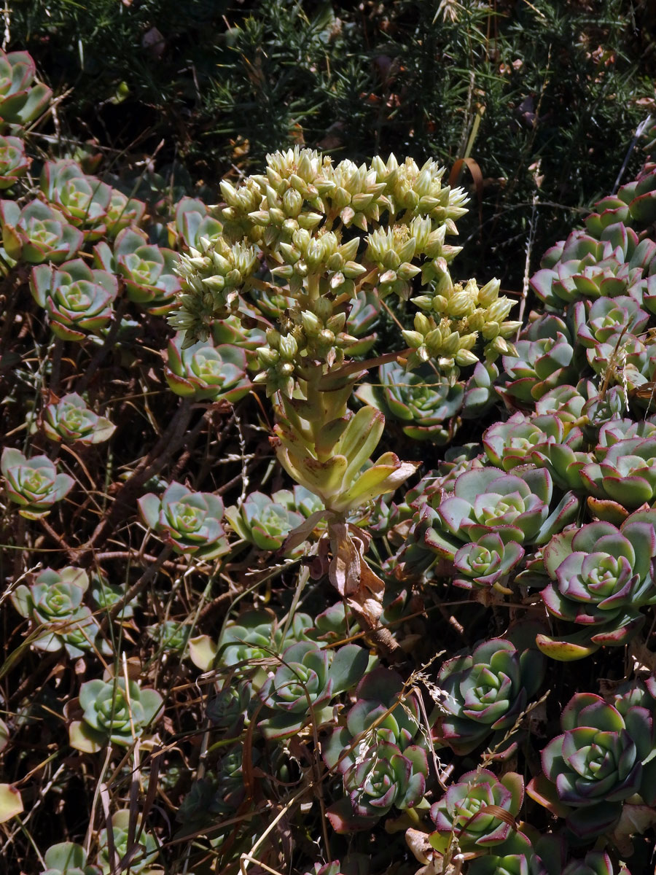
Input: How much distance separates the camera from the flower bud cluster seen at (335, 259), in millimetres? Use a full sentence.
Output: The camera is separated from the flower bud cluster seen at (335, 259) by 617 mm.
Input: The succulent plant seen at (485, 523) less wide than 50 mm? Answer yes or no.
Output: No
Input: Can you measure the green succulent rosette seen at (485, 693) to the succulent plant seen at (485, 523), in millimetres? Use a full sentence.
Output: Going straight from the green succulent rosette seen at (485, 693) to the succulent plant seen at (485, 523) covers 86 mm.
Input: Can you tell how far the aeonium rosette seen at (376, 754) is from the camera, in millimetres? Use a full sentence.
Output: In camera coordinates, the aeonium rosette seen at (376, 754) has a depth of 647 mm.
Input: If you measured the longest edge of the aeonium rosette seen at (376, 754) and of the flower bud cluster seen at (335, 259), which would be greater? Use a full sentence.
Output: Physically, out of the flower bud cluster seen at (335, 259) and the aeonium rosette seen at (376, 754), the larger is the flower bud cluster.
